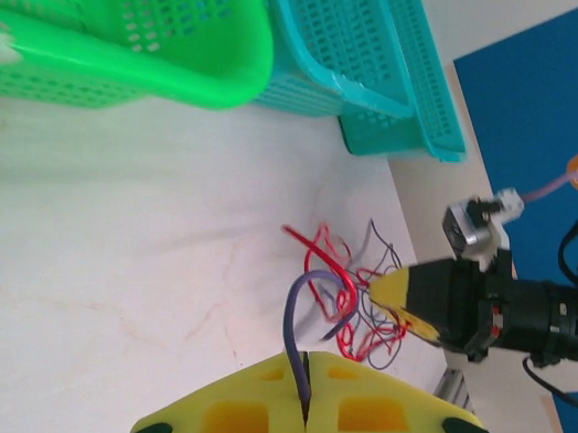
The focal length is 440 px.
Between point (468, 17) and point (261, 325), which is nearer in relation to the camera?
point (261, 325)

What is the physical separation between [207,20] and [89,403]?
20.7 cm

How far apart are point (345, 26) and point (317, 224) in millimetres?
220

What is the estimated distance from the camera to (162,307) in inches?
10.02

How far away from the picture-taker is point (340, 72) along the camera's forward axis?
47.1 centimetres

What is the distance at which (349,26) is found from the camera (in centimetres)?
46.6

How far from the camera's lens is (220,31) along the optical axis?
0.778 feet

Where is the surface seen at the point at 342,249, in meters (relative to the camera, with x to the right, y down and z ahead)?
(0.057, 0.035, 0.464)

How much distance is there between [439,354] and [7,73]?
2.085ft

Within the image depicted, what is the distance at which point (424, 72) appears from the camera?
0.684m

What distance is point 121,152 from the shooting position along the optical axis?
0.258 m

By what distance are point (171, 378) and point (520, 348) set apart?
0.245m

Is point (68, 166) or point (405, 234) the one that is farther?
point (405, 234)

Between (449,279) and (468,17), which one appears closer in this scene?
(449,279)

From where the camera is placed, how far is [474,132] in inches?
26.44

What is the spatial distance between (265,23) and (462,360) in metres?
0.664

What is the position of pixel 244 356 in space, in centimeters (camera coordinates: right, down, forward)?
(-3.1, 9.6, 30.0)

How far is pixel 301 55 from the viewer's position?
24.4 cm

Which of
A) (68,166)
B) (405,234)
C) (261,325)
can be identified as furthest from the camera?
(405,234)

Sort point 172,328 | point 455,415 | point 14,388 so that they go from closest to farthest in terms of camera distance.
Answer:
point 455,415
point 14,388
point 172,328

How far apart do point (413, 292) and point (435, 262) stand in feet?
0.100

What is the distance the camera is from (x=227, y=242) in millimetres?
315

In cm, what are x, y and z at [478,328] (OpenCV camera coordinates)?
(12.8, 7.6, 28.9)
